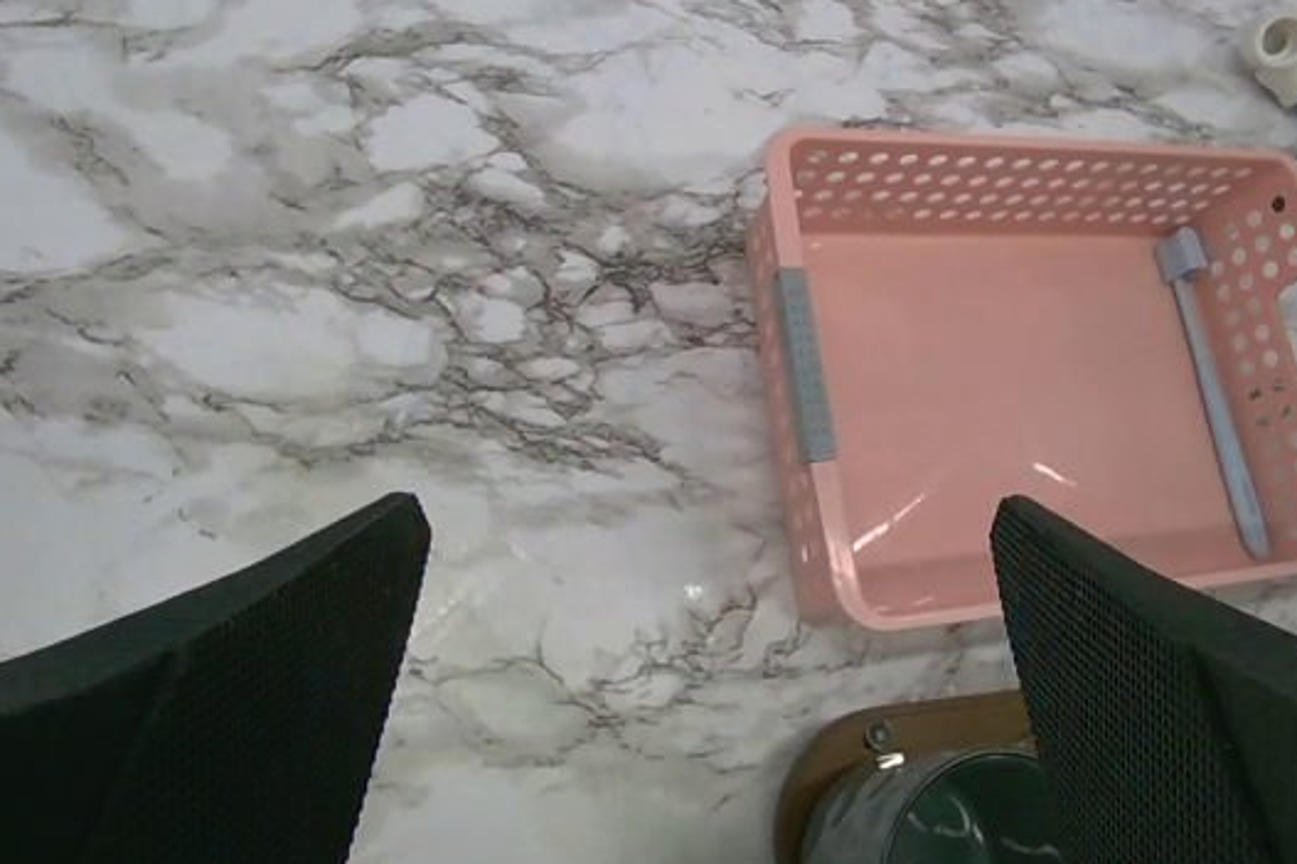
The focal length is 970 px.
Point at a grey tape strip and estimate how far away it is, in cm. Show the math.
Location: (796, 316)
Endpoints: (787, 268), (820, 462)
Apparent span = sqrt((820 - 787)**2 + (462 - 268)**2) = 197 px
True span ~ 7.9 cm
Depth = focal length * true span / apparent span = 970 * 7.9 / 197 = 38.9 cm
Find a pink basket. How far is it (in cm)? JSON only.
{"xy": [985, 348], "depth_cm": 50.0}
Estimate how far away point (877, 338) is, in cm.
48.3
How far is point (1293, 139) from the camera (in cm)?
62.1
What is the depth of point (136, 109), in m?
0.415
